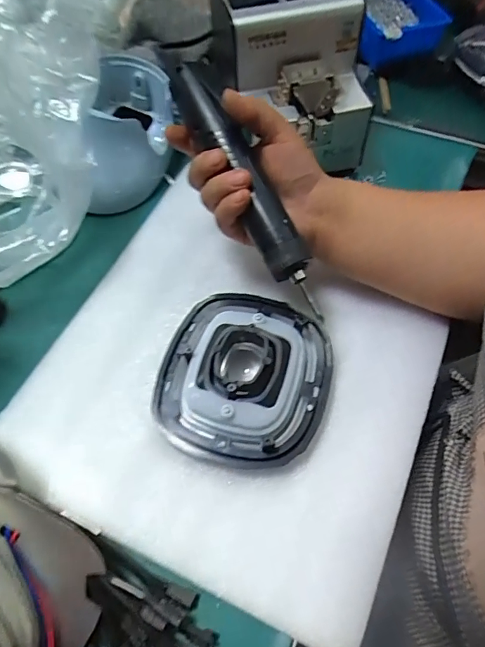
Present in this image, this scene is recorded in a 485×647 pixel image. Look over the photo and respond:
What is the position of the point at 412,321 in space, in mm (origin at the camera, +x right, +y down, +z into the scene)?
(150, -2, 402)

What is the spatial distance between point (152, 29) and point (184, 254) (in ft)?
1.166

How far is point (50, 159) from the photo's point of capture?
0.417m

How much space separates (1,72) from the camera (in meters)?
0.455

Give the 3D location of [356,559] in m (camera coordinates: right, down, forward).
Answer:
(0.075, 0.156, 0.302)

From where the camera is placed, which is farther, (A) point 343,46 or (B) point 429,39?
(B) point 429,39

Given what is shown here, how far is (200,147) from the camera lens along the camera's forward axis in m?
0.374

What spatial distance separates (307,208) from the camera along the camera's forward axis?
1.184 feet

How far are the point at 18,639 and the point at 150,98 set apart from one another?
0.509 meters

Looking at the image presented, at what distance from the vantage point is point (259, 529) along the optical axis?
0.318 meters

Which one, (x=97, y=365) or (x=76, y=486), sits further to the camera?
(x=97, y=365)

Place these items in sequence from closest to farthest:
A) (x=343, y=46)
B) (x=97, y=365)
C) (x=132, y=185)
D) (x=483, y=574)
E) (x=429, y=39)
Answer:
(x=483, y=574)
(x=97, y=365)
(x=343, y=46)
(x=132, y=185)
(x=429, y=39)

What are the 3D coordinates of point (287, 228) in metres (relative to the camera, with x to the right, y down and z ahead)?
(0.034, -0.071, 0.342)

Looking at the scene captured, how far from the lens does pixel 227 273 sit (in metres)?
0.427

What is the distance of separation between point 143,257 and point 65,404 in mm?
150

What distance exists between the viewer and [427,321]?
40.2cm

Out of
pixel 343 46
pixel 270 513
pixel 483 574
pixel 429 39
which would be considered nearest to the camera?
pixel 483 574

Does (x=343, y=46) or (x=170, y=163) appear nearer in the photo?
(x=343, y=46)

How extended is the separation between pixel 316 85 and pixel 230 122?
0.416ft

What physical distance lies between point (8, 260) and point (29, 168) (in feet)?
0.499

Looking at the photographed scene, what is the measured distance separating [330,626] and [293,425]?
0.416 ft

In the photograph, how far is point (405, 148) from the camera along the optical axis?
1.673 ft

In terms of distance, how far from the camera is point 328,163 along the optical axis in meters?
0.490
